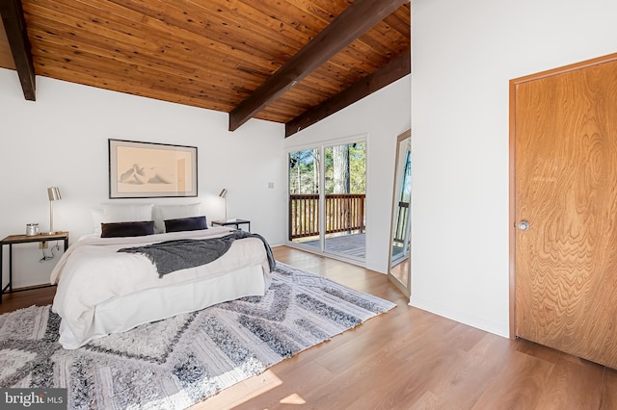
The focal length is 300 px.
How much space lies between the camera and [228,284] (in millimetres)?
3057

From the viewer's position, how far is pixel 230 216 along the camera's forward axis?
5.32 m

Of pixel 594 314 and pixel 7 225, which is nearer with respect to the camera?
pixel 594 314

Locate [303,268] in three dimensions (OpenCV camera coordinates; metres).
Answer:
(-0.08, 0.92, 4.40)

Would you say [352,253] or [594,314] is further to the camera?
[352,253]

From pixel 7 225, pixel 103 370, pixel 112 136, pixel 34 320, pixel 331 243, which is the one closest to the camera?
pixel 103 370

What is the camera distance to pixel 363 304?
3.00 m

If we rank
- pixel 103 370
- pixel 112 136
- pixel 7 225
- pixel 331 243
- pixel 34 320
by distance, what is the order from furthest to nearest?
pixel 331 243 > pixel 112 136 > pixel 7 225 > pixel 34 320 > pixel 103 370

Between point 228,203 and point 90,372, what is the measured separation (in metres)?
3.55

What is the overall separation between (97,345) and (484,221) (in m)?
3.18

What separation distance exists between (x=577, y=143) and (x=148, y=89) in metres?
4.74

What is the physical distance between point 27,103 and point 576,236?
5.56 metres

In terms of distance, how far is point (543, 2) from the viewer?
2.17m

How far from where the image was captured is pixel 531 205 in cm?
228

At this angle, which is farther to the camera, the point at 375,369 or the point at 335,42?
the point at 335,42

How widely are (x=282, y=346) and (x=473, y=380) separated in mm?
1260

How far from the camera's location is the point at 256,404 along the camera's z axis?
1.65 metres

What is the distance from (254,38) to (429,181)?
2.50 m

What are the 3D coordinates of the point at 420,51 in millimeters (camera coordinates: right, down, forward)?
(1085, -1486, 2904)

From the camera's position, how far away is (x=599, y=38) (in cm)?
196

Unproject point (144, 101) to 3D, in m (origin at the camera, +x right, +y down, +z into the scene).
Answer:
(-2.38, -1.50, 4.34)

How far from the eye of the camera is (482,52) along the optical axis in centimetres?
248

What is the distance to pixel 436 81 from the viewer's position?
279 centimetres
